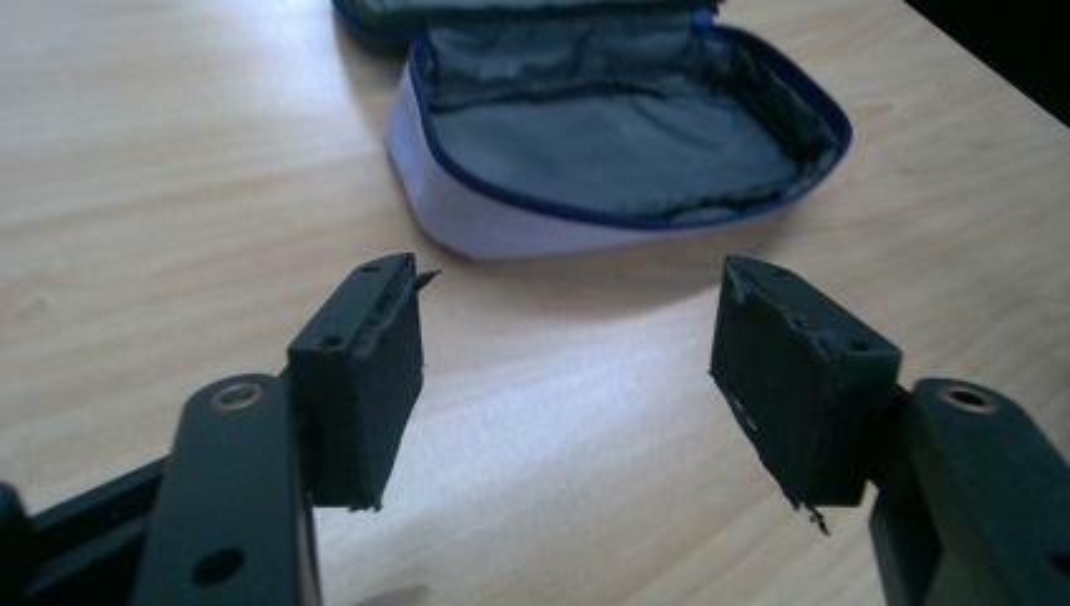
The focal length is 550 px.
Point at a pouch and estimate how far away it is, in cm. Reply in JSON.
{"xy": [604, 124], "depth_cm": 28.5}
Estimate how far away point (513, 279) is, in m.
0.229
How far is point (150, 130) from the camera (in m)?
0.229
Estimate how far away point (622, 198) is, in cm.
25.4
